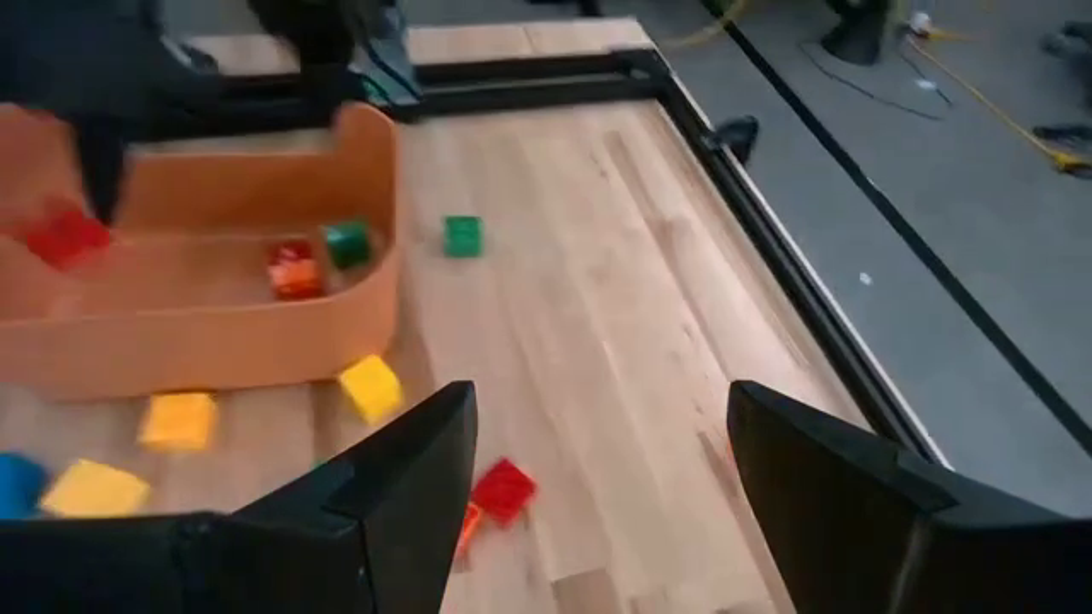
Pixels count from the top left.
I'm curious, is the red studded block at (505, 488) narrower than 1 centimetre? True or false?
false
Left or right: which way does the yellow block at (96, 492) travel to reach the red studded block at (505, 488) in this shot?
right
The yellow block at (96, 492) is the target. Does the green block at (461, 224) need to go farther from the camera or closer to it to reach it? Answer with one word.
closer
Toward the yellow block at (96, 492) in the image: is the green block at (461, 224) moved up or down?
down
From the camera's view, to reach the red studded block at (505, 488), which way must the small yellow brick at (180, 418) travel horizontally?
right
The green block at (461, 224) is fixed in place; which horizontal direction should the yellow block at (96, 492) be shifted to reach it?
right
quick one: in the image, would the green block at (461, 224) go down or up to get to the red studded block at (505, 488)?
down
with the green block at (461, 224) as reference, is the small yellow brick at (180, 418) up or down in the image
down
